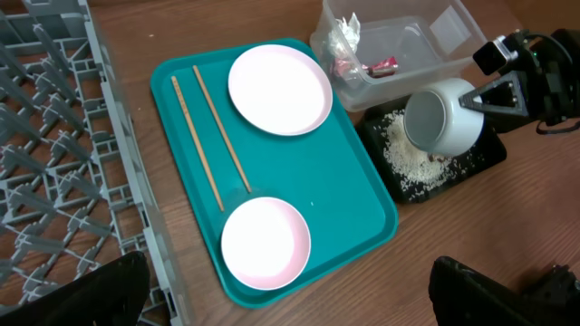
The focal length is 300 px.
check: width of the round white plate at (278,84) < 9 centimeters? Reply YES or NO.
NO

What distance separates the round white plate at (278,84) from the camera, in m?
Roughly 0.532 meters.

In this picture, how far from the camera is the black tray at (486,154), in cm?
58.8 centimeters.

